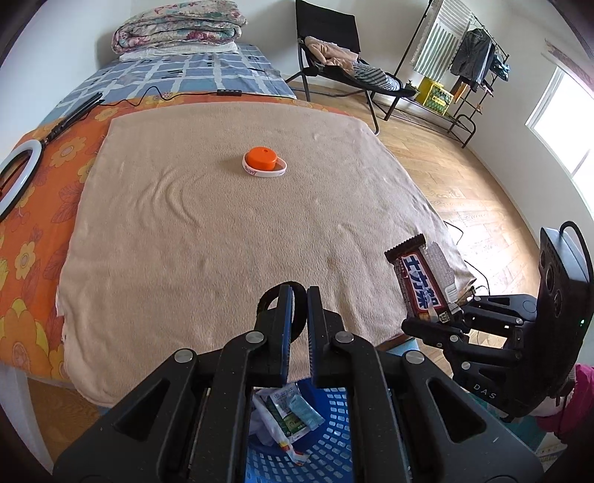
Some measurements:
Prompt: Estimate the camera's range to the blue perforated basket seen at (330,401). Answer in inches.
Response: 14.7 inches.

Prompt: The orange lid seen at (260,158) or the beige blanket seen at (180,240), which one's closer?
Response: the beige blanket

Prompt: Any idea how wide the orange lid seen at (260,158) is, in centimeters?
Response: Just about 4.9 centimeters.

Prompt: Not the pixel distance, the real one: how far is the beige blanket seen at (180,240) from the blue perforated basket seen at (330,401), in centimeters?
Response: Close to 41.3 centimeters.

